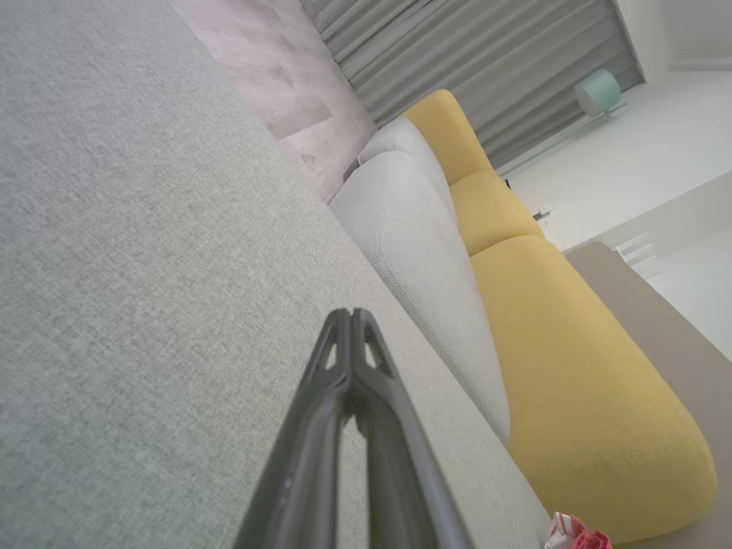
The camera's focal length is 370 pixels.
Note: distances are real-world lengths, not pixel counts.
Straight-line distance, the point at (x=8, y=75) to the point at (x=714, y=38): 3.834 m.
The point at (x=8, y=75) has a depth from the camera of 0.144 m.
The distance separating the point at (x=452, y=383) and the point at (x=411, y=152) is roughly 1.440 m.
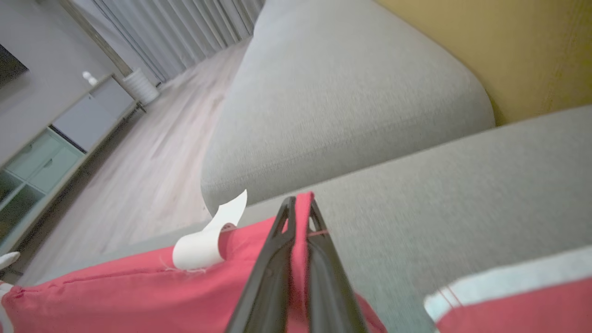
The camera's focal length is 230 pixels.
Straight-line distance, the point at (x=239, y=18) to the point at (x=383, y=150): 3.338 m.
The point at (x=97, y=196) has a depth from the camera of 1.589 m.
The distance separating the point at (x=346, y=132) and the point at (x=135, y=134) is roughly 2.513 m.
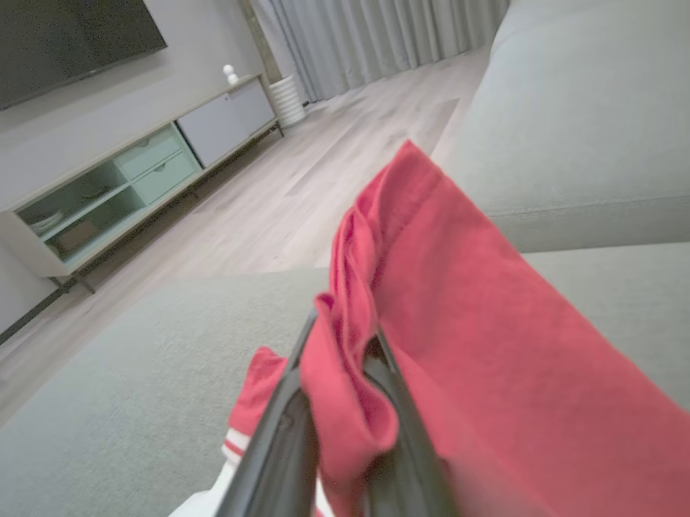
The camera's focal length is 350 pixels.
Straight-line distance, the point at (x=269, y=29) to the point at (x=468, y=180): 3.634 m.
The point at (x=244, y=245) has a depth from the camera of 1.487 m.
The distance separating the point at (x=425, y=79) and the point at (x=250, y=80) is roughly 1.303 m.
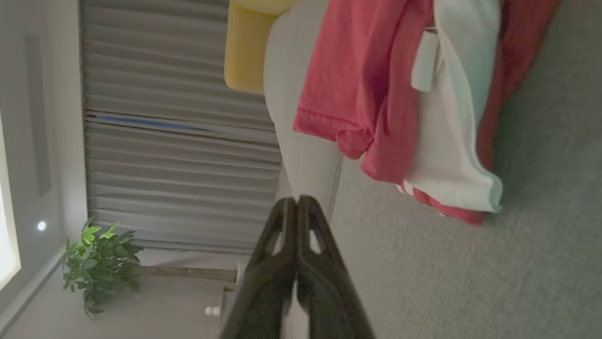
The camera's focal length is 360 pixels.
Straight-line distance, the point at (x=160, y=290) to the point at (x=136, y=161): 1.362 m.
The point at (x=127, y=146) has a depth from the camera of 3.740 m.
The distance separating the point at (x=514, y=326) and the point at (x=127, y=146) is roughly 4.080 m.
